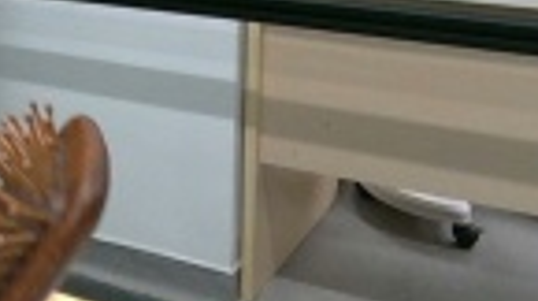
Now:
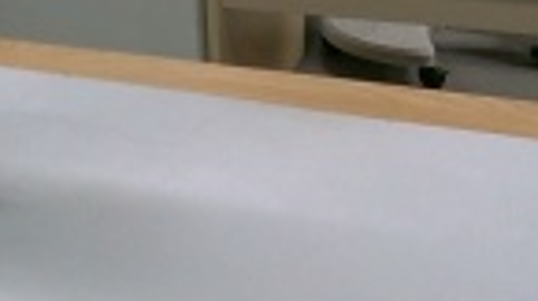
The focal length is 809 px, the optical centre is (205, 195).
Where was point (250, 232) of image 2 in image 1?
out of view
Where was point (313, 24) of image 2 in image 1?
[348, 167]
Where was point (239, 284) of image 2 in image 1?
out of view
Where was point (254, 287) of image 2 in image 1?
out of view
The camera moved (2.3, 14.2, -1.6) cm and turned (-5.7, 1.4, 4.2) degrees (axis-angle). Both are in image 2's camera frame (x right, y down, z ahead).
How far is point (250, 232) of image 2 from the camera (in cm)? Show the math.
Match in image 1: out of view, so can't triangulate
Depth by eye ≈ 34.1 cm
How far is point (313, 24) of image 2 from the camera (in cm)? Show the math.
Match in image 1: (348, 167)
Lens distortion: small
Without the rotation = (348, 167) rotated by (5.7, -1.4, -4.2) degrees = (323, 76)
Shift in y = 76 - 24 = 52 px
Pixels from centre = 76 - 195 = -119 px
Depth = (focal length × move down - pixels from centre × move ahead) / shift = (809 × 14.2 - (-119) × (-1.6)) / 52 = (11487.8 - 190.4) / 52 = 11297.4 / 52 = 217.3 cm
